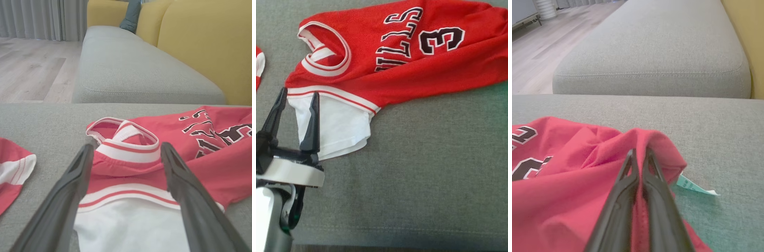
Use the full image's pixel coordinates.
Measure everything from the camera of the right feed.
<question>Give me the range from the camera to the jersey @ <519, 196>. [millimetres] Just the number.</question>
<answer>120</answer>
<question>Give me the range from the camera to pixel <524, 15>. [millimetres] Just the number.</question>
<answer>2384</answer>
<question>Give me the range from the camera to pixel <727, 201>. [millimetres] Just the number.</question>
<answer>144</answer>
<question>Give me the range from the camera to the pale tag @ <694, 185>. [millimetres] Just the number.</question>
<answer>155</answer>
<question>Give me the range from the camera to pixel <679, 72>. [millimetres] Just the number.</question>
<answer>418</answer>
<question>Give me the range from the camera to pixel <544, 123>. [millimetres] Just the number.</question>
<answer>215</answer>
